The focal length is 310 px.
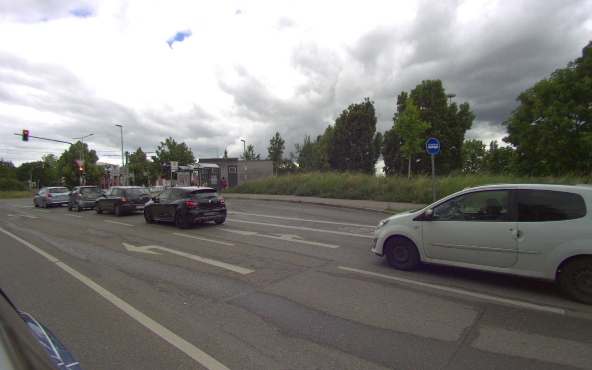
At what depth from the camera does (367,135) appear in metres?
32.5

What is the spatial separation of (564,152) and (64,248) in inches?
900

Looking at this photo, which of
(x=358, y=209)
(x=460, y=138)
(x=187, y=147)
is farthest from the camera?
(x=187, y=147)

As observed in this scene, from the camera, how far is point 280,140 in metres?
32.4

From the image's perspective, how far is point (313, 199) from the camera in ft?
65.1

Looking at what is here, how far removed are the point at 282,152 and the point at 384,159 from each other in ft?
34.1

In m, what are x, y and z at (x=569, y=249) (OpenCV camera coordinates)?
(3.39, 0.77, 3.75)

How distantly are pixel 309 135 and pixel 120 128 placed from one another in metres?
21.9

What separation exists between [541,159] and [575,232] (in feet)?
66.7

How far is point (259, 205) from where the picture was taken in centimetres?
1825

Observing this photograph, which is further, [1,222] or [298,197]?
[298,197]

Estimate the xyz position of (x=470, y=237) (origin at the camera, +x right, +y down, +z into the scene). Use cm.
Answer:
(261, 76, 449)

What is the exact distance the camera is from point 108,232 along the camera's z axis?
1009cm

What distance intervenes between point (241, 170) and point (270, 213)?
877 inches

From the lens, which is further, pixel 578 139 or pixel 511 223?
pixel 578 139

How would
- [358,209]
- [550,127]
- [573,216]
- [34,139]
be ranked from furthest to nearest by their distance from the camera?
[34,139] > [550,127] > [358,209] > [573,216]

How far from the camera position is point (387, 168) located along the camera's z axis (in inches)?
1090

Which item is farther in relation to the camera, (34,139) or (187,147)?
(187,147)

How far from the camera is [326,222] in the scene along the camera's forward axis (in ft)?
37.0

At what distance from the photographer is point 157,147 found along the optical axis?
40.6 metres

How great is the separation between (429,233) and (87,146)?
8860 cm

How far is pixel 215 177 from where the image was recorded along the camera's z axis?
28.8 m

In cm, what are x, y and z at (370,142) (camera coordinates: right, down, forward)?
(844, -431, 3294)
